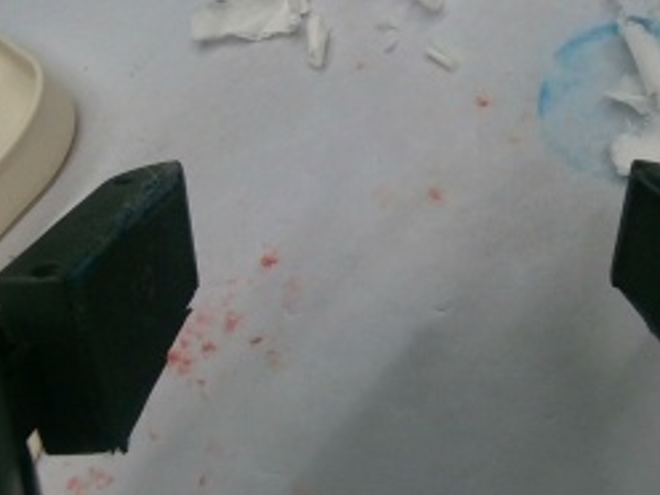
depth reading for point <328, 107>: 16.9 cm.
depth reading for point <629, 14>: 14.3 cm.
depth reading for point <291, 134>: 17.0 cm.
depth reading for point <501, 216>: 13.2 cm.
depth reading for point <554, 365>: 11.3 cm.
